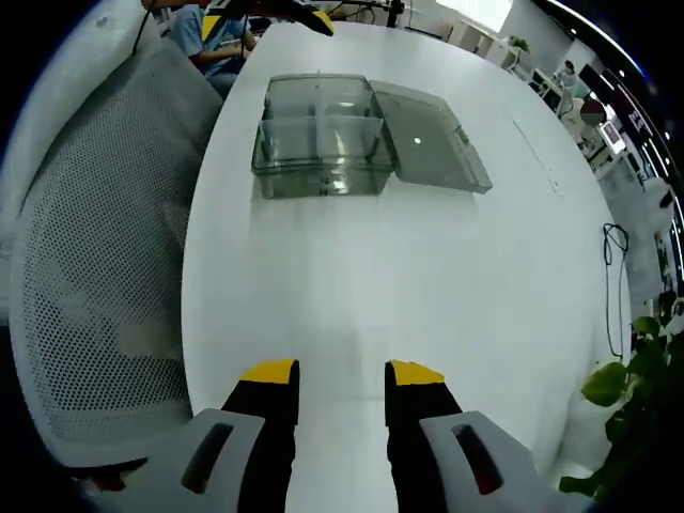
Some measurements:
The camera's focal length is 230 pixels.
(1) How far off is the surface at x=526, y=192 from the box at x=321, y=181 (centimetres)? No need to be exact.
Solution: 31 cm.
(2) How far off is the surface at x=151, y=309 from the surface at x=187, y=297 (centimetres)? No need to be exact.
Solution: 4 cm.
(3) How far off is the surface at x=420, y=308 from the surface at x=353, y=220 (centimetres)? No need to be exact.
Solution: 10 cm.
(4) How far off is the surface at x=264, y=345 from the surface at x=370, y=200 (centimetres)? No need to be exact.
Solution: 16 cm.
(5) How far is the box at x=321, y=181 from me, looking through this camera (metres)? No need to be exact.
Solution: 0.17 m.
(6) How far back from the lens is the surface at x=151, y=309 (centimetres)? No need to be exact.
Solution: 14 cm.
